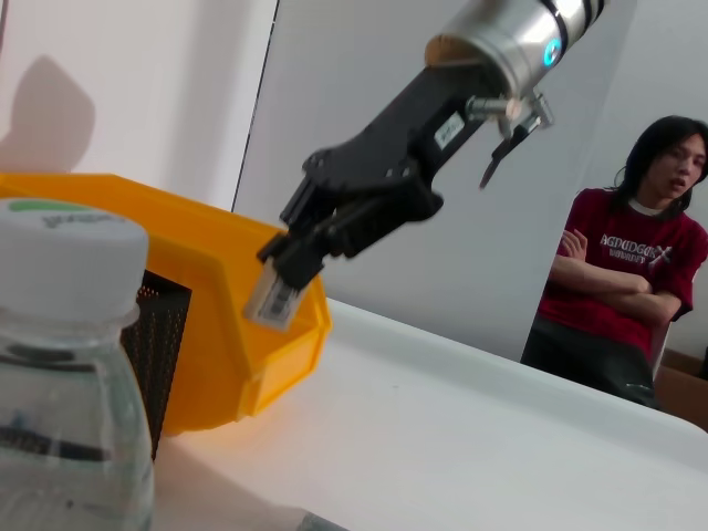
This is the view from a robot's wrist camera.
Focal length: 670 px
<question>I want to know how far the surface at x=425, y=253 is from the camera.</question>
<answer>approximately 0.815 metres</answer>
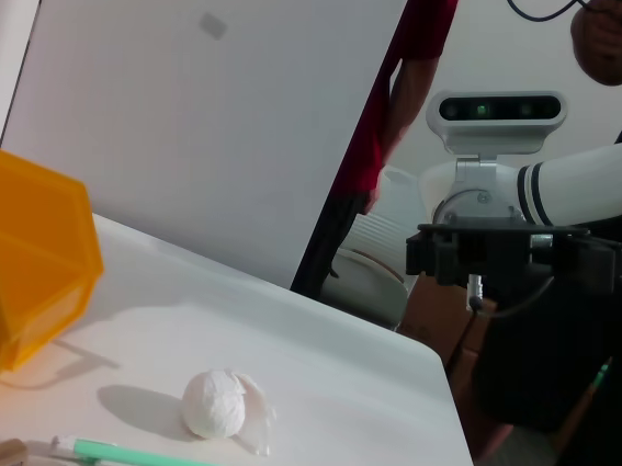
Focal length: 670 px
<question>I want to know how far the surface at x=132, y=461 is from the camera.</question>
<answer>approximately 0.402 metres</answer>
